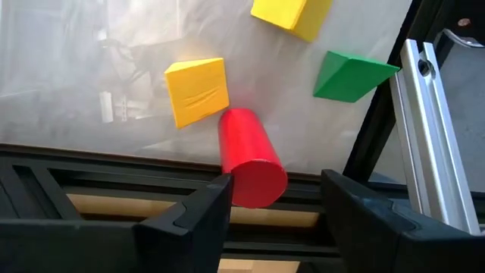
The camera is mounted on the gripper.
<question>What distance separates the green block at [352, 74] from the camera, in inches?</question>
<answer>The depth is 5.0 in.</answer>
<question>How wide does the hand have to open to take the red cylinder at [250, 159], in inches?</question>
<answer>1.1 in wide.</answer>
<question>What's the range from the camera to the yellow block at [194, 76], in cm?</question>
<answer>Around 12.3 cm.</answer>
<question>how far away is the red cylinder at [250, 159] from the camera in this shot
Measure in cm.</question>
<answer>Around 11.0 cm.</answer>
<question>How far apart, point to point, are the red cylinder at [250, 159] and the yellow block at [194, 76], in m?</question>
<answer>Somewhere around 0.051 m.</answer>
